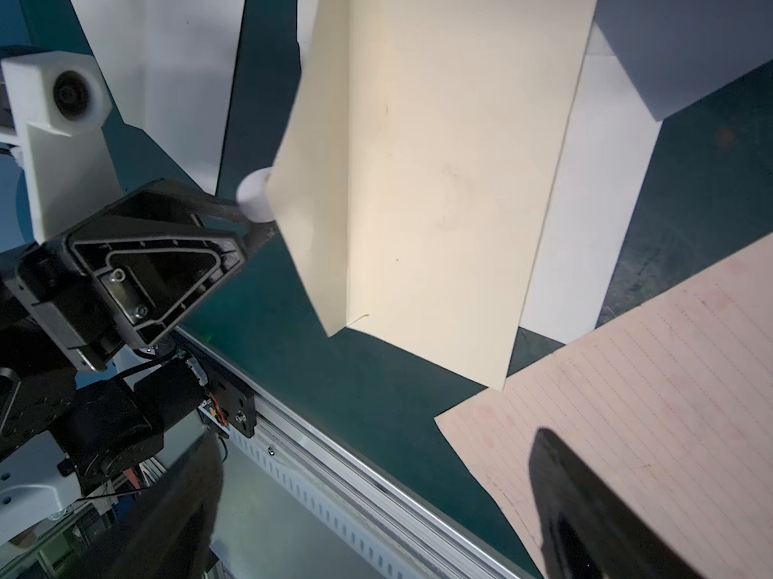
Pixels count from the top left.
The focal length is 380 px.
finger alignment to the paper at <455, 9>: right 3.9 cm, up 9.8 cm
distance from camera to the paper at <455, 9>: 17.7 cm
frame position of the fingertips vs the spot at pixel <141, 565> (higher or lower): higher
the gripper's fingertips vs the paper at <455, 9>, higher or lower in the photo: lower
